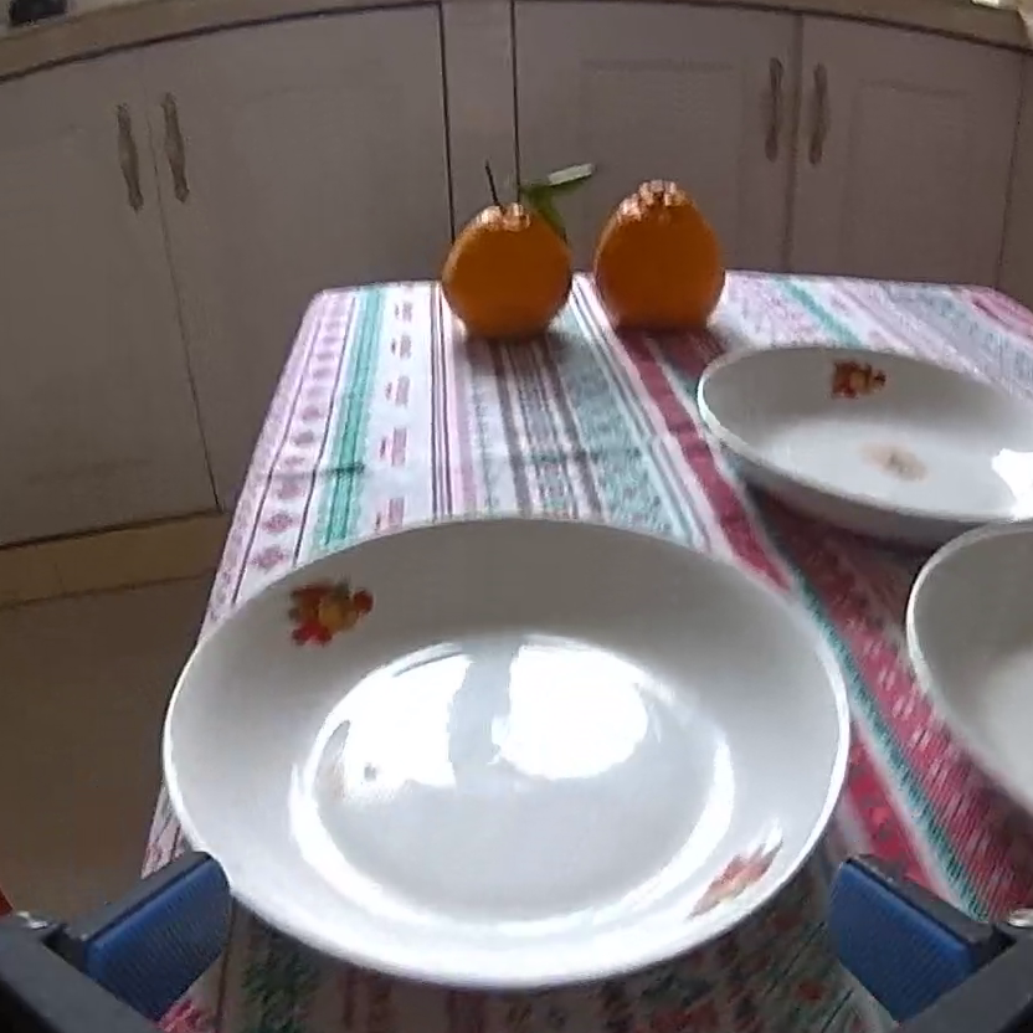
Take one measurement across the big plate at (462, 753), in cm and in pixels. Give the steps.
Actual size: about 17.3 cm
Edge pixels: (164, 753), (846, 753)
Size in the image = 846 - 164 = 682 px
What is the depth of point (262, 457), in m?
0.434
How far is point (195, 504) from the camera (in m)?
1.288
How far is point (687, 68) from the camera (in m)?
1.017
